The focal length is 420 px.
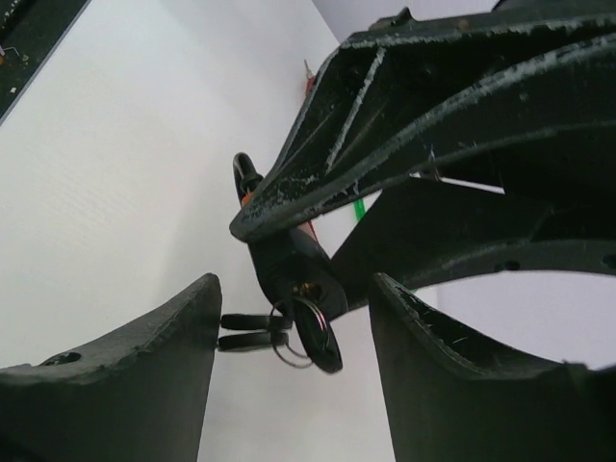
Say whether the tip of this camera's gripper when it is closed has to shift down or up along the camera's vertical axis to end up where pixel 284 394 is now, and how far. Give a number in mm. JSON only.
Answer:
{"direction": "down", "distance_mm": 122}

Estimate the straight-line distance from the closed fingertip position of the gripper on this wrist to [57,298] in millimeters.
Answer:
146

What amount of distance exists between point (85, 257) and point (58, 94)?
0.328 feet

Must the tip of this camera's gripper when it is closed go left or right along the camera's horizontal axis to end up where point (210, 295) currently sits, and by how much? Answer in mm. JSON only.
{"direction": "left", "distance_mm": 25}

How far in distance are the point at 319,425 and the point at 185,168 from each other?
10.28 inches

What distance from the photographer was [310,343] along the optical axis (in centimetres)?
12.3

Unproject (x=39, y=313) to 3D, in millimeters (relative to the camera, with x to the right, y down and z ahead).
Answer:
(-138, 42, 207)

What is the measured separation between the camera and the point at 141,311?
0.26 meters

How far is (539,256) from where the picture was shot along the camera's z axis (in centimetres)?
14.5

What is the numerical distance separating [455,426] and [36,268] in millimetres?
220

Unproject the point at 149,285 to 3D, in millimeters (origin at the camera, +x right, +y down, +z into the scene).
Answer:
(-103, 35, 266)

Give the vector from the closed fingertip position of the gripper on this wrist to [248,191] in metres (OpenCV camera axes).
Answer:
(-0.018, -0.034, 0.019)

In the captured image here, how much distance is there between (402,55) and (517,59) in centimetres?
3.5

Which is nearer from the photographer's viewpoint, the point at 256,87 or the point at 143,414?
the point at 143,414

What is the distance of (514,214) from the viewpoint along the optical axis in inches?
5.96

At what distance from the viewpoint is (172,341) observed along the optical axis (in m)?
0.09

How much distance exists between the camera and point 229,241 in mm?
340

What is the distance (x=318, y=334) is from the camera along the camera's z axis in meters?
0.12

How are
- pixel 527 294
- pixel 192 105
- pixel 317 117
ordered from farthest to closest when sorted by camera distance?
pixel 527 294
pixel 192 105
pixel 317 117

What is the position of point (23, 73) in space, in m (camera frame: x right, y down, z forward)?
(-0.171, -0.095, 0.241)

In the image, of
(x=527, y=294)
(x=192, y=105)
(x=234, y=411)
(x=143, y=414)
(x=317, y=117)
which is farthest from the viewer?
(x=527, y=294)

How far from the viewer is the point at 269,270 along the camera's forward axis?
0.442 feet

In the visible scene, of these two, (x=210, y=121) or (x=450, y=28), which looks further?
(x=210, y=121)

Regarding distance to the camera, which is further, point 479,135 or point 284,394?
point 284,394

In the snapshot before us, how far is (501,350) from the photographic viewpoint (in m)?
0.08

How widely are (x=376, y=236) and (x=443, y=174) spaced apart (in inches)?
1.52

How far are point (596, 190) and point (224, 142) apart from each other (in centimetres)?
29.0
